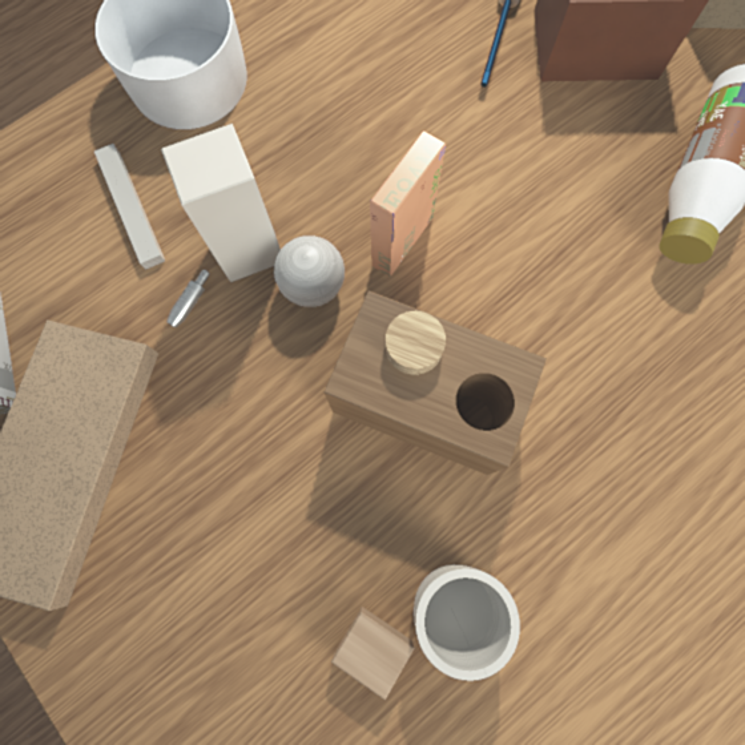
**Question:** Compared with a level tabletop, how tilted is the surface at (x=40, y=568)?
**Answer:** 0 deg

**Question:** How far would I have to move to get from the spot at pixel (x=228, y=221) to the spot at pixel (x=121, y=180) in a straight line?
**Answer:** 13cm

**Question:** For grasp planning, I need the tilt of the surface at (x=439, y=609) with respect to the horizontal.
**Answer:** 0 deg

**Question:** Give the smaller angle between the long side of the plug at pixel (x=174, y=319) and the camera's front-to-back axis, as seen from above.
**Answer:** 31 deg

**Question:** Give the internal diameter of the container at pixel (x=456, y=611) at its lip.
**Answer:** 4cm

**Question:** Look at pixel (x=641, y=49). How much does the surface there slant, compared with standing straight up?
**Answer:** 0 deg

